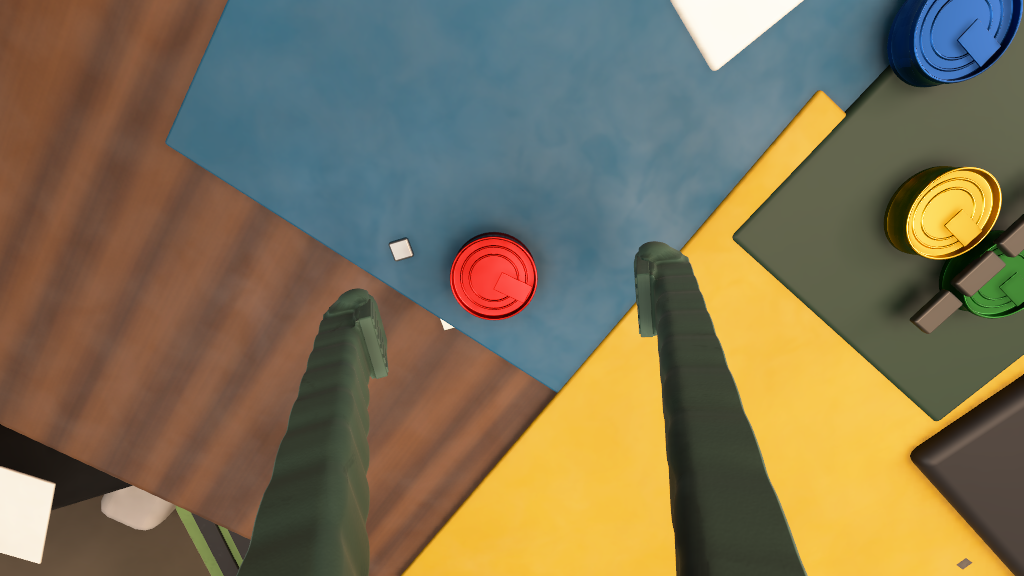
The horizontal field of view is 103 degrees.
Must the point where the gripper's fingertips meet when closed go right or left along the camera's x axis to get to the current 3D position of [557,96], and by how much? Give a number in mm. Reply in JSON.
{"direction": "right", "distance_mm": 32}

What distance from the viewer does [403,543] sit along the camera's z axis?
391mm

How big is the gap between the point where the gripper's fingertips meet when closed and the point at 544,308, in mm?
85

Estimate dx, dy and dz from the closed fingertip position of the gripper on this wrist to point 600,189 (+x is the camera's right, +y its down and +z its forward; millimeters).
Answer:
(64, -75, 53)

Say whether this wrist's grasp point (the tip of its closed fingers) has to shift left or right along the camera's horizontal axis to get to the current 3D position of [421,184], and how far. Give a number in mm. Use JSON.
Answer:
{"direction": "left", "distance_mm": 60}

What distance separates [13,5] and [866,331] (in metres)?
0.617

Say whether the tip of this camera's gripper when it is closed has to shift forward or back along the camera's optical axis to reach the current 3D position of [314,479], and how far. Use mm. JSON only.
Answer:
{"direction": "back", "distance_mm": 139}

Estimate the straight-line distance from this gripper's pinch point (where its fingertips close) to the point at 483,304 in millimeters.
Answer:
67

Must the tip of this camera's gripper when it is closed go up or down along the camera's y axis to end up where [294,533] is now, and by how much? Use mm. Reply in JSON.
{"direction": "down", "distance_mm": 43}

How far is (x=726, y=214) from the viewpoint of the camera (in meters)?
0.291

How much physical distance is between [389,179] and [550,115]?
0.117 metres

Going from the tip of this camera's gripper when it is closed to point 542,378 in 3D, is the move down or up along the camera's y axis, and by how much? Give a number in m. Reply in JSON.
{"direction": "down", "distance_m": 0.067}

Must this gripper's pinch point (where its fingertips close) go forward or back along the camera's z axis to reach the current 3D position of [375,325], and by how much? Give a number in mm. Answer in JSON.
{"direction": "back", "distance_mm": 34}

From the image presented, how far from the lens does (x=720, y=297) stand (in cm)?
31.0

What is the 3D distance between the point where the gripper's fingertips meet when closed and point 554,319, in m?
0.092

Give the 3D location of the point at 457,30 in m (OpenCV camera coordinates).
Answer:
(-0.034, -0.159, 0.255)

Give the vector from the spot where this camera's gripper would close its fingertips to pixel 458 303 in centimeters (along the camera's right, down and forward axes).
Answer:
(-3.8, 0.6, 7.8)

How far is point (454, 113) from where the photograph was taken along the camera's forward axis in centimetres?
27.0

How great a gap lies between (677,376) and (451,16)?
251mm

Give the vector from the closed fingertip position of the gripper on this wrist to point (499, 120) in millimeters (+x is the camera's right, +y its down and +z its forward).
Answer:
(-6, -117, 38)
